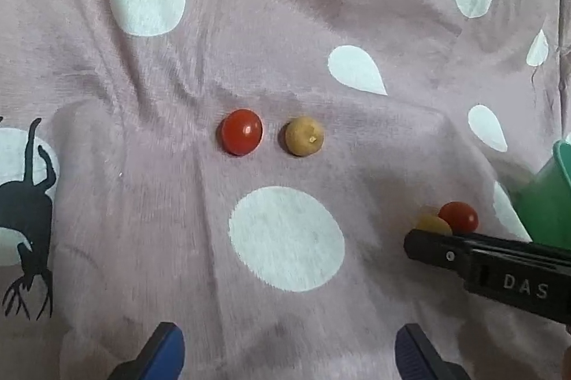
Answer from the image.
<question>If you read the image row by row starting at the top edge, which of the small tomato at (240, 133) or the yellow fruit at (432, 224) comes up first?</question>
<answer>the small tomato</answer>
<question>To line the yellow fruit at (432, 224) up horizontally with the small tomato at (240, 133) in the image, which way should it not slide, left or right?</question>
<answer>right</answer>
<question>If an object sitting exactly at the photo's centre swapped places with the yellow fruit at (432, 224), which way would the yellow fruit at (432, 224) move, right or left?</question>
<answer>left</answer>
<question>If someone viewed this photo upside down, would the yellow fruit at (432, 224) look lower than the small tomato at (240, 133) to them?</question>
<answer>no</answer>
